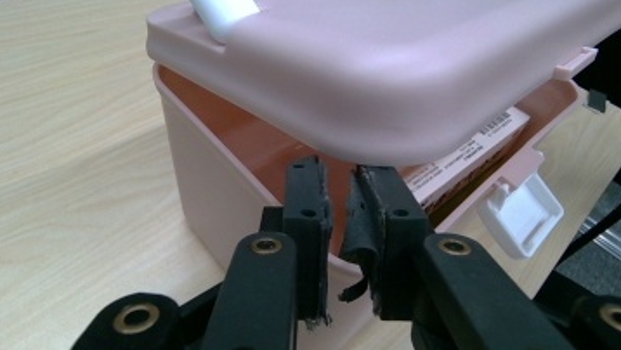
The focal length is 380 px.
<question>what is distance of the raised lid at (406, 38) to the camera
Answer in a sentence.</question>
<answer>The depth of the raised lid at (406, 38) is 10.1 cm.</answer>
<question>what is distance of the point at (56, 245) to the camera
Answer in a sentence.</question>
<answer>The depth of the point at (56, 245) is 24.4 cm.</answer>
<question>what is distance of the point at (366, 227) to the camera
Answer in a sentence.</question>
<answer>The depth of the point at (366, 227) is 8.5 cm.</answer>
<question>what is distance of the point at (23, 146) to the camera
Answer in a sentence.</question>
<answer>The depth of the point at (23, 146) is 29.3 cm.</answer>
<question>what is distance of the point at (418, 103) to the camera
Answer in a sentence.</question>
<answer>The depth of the point at (418, 103) is 9.4 cm.</answer>
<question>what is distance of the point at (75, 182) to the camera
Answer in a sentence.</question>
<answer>The depth of the point at (75, 182) is 27.9 cm.</answer>
